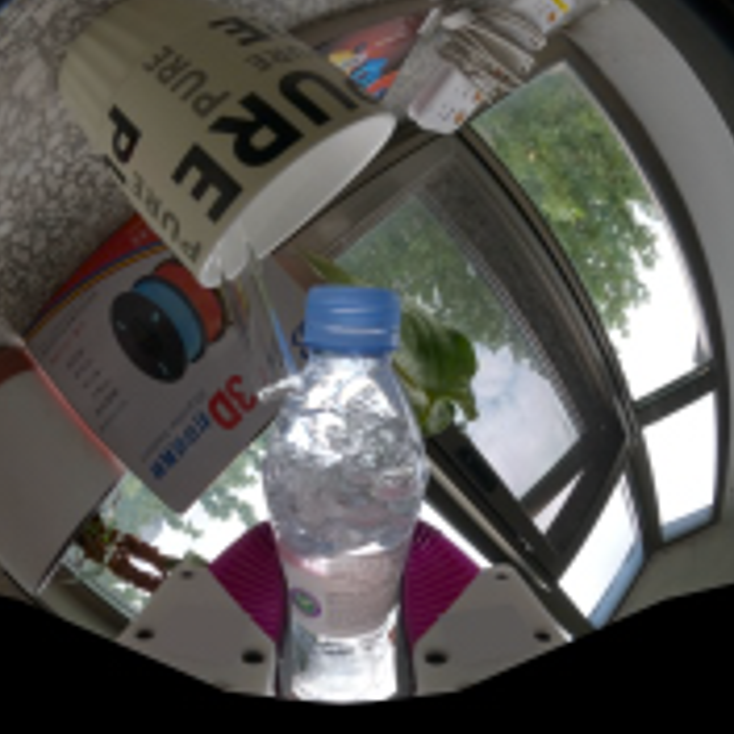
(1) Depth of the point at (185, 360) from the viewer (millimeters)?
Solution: I'd estimate 253 millimeters.
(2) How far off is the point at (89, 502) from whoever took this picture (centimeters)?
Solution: 18.4 centimeters, roughly.
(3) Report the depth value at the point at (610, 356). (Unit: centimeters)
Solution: Maybe 87.5 centimeters.
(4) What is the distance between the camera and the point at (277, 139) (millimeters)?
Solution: 73 millimeters.
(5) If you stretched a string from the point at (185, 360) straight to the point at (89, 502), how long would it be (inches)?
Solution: roughly 5.2 inches
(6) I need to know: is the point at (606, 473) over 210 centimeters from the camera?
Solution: No
